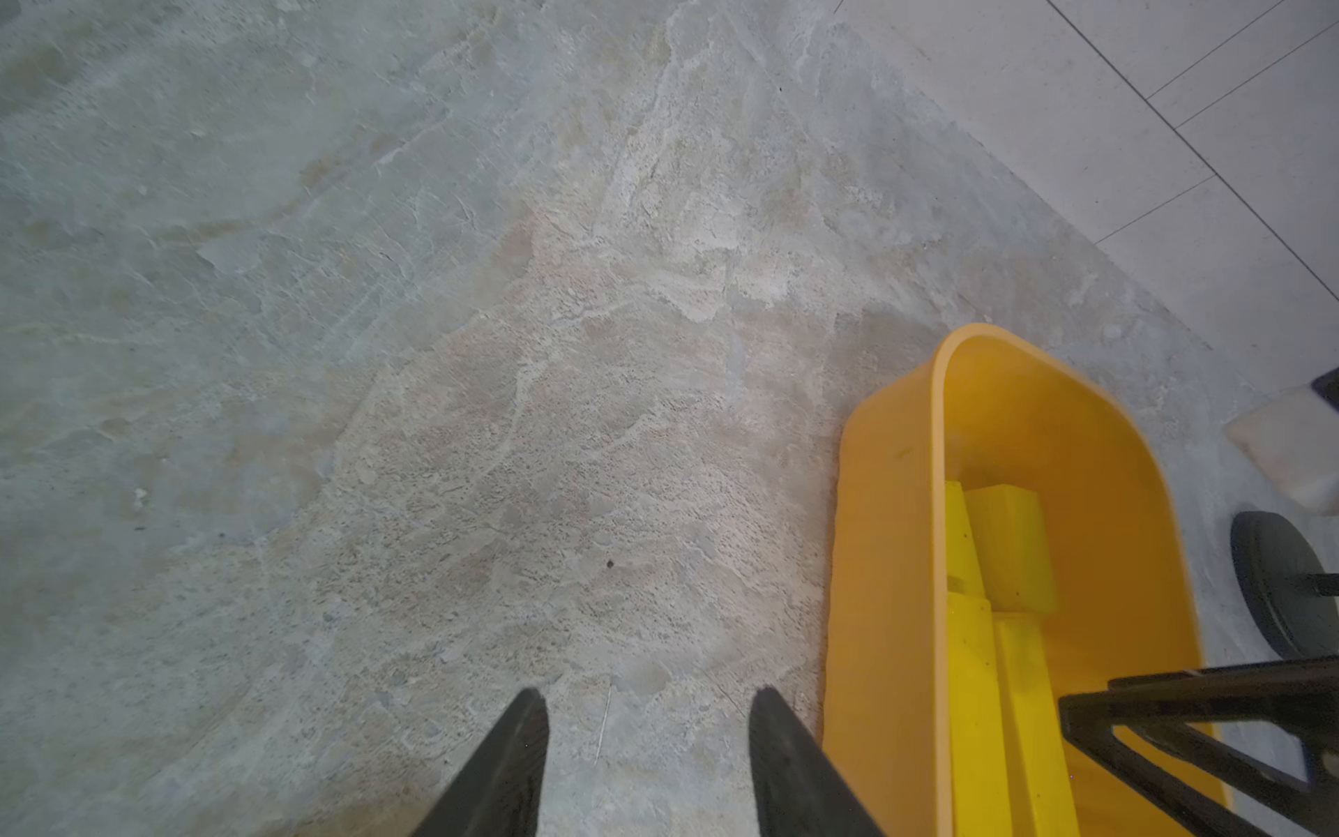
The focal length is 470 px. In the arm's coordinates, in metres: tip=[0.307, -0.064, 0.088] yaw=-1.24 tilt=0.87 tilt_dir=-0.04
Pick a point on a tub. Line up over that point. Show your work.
Tub: pixel (885, 543)
Going straight down, the gripper lands at: (563, 664)
Error right in the image ≈ 0.117 m
Error up in the image ≈ 0.039 m
Image right, in the arm's axes = (cos(yaw), sin(yaw)) = (cos(-1.24), sin(-1.24)) = (0.325, -0.946)
Image up, in the arm's axes = (-sin(yaw), cos(yaw)) = (0.946, 0.325)
Move = error right · image right + error up · image up = 0.117 · (0.325, -0.946) + 0.039 · (0.946, 0.325) = (0.075, -0.098) m
Target = tip + move = (0.307, -0.064) + (0.075, -0.098) = (0.382, -0.162) m
Distance to move = √(0.075² + (-0.098)²) = 0.123 m
Lined up to begin with (within 0.02 m)? 0.123 ≥ 0.02, so no
